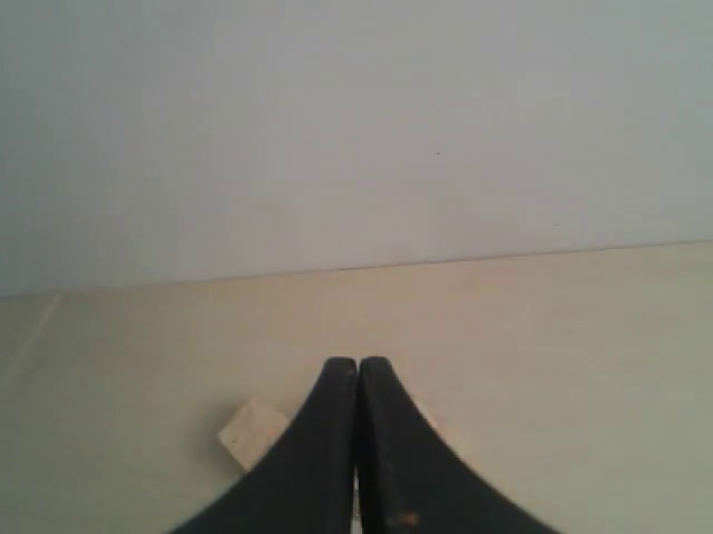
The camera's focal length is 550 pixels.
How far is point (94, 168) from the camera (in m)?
0.70
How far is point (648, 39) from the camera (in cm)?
42.0
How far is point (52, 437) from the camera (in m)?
0.77
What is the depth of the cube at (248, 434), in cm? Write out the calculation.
Physical size ≈ 6.6 cm
Edges: (231, 455), (272, 407)
Size in the image = √((272 − 231)² + (455 − 407)²) = 63 px
Depth = focal length × physical size / size in the image = 550 × 6.6 / 63 = 57.6 cm
